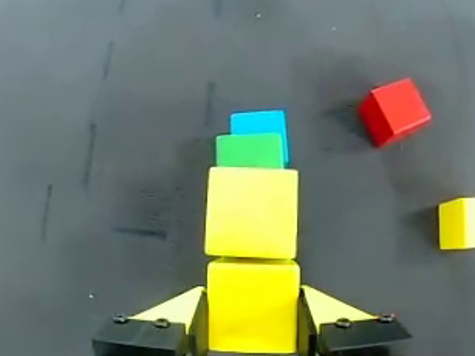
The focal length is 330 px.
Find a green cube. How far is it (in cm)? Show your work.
Position in the image: (252, 152)
Endpoints: (217, 150), (282, 150)
Apparent span = 282 - 217 = 65 px
Real span: about 2.9 cm
Distance from the camera = focal length * real span / apparent span = 330 * 2.9 / 65 = 14.7 cm
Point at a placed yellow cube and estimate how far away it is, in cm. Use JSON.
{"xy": [469, 219], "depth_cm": 16.1}
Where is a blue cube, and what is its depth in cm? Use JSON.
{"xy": [245, 123], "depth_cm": 17.7}
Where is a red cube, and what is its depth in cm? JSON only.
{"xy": [393, 110], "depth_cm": 17.8}
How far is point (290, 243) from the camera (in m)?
0.10
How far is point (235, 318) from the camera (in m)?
0.09
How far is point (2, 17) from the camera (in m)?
0.25
